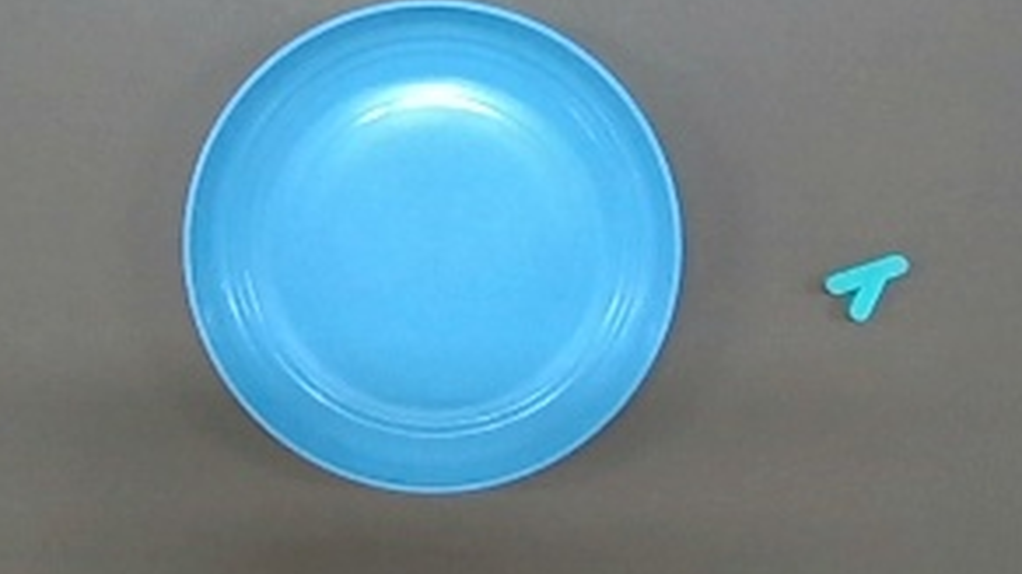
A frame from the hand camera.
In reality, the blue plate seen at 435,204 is 197 millimetres wide.
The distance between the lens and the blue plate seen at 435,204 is 557 millimetres.
